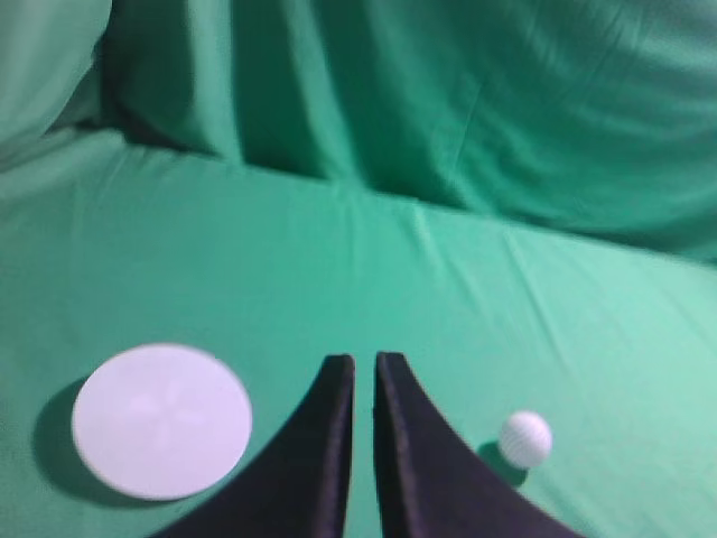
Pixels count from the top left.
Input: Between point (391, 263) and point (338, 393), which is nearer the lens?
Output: Of point (391, 263) and point (338, 393), the one nearer the lens is point (338, 393).
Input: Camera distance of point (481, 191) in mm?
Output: In camera coordinates, point (481, 191) has a depth of 801 mm.
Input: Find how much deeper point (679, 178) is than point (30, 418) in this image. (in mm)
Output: Relative to point (30, 418), point (679, 178) is further back by 424 mm.
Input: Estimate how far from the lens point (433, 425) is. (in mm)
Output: Point (433, 425) sits 88 mm from the camera.
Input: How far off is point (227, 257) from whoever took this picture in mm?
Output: In this image, the depth of point (227, 257) is roughly 562 mm.
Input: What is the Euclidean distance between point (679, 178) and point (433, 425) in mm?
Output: Measured point to point, point (679, 178) and point (433, 425) are 842 mm apart.
